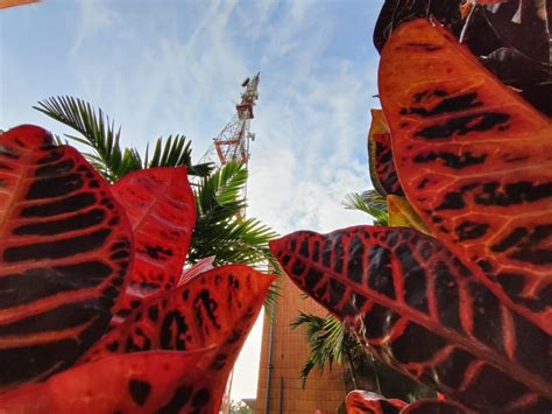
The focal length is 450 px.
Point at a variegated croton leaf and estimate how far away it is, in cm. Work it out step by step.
Location: (155, 231)
Edge pixels: (120, 322), (163, 168)
Apparent size = √((163 - 120)² + (322 - 168)²) = 160 px
Actual size ≈ 12.6 cm
Depth = focal length × actual size / apparent size = 450 × 12.6 / 160 = 35.4 cm
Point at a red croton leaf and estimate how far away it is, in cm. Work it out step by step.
Location: (195, 318)
Edge pixels: (83, 358), (264, 295)
Apparent size = √((264 - 83)² + (358 - 295)²) = 192 px
Actual size ≈ 11.4 cm
Depth = focal length × actual size / apparent size = 450 × 11.4 / 192 = 26.7 cm
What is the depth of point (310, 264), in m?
0.30
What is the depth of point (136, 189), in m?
0.37
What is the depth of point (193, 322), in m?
0.27
